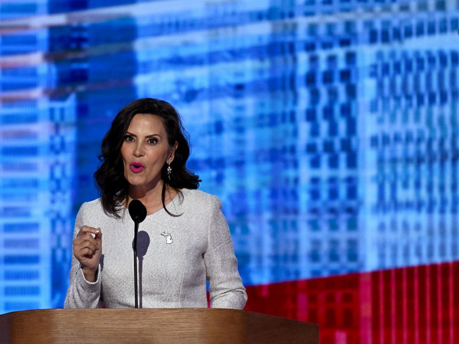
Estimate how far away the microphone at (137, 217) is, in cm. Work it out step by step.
Edge pixels: (137, 199), (137, 307)
Real size parallel to the image plane ≈ 27.4 cm
Size in the image = 307 − 199 = 108 px
Focal length ≈ 5280 px
Depth = focal length × real size / size in the image = 5280 × 27.4 / 108 = 1339.6 cm
